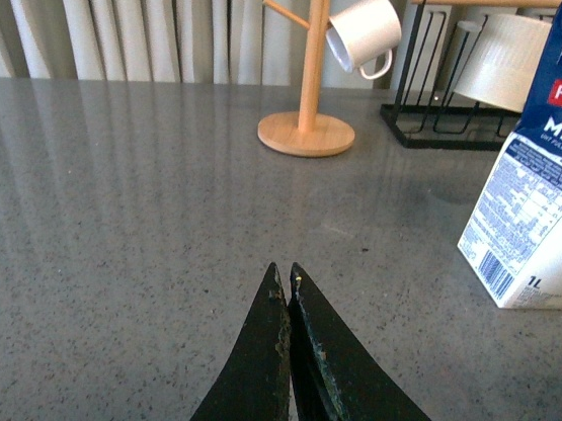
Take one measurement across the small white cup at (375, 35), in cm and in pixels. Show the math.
Physical size ~ 8.8 cm
Endpoints: (334, 57), (399, 23)
Apparent size = sqrt((399 - 334)**2 + (57 - 23)**2) = 73 px
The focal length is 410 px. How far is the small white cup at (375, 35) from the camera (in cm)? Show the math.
Distance from the camera = focal length * physical size / apparent size = 410 * 8.8 / 73 = 49.4 cm
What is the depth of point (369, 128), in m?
0.58
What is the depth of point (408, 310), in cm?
28.6
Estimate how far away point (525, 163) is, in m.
0.28
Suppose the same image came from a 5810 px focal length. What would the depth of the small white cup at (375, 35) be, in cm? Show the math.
Distance from the camera = focal length * physical size / apparent size = 5810 * 8.8 / 73 = 700.4 cm
